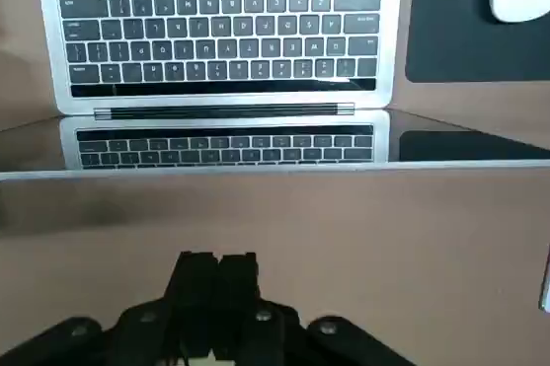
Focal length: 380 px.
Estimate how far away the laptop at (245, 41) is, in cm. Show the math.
Real size ≈ 30.8 cm
Opposite edges: (47, 41), (396, 41)
Apparent size = 396 - 47 = 349 px
Depth = focal length × real size / apparent size = 380 × 30.8 / 349 = 33.5 cm
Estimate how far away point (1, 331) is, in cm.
42.7
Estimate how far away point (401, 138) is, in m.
0.205
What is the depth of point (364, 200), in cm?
38.3
